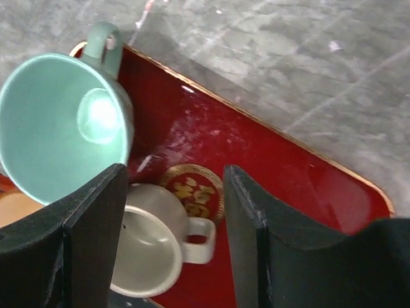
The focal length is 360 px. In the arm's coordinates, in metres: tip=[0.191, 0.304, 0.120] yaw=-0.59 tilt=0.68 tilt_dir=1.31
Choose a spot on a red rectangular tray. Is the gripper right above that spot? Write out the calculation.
Red rectangular tray: at (295, 169)
Where the gripper would land: (219, 118)
Error right in the image ≈ 0.053 m
Error up in the image ≈ -0.034 m
Image right, in the arm's axes = (cos(yaw), sin(yaw)) = (cos(-0.59), sin(-0.59)) = (0.831, -0.556)
Image up, in the arm's axes = (-sin(yaw), cos(yaw)) = (0.556, 0.831)
Move = error right × image right + error up × image up = 0.053 × (0.831, -0.556) + (-0.034) × (0.556, 0.831) = (0.025, -0.058) m
Target = tip + move = (0.191, 0.304) + (0.025, -0.058) = (0.216, 0.246) m
Distance to move = √(0.025² + (-0.058)²) = 0.063 m
Lined up (within 0.02 m)? 0.063 ≥ 0.02, so no
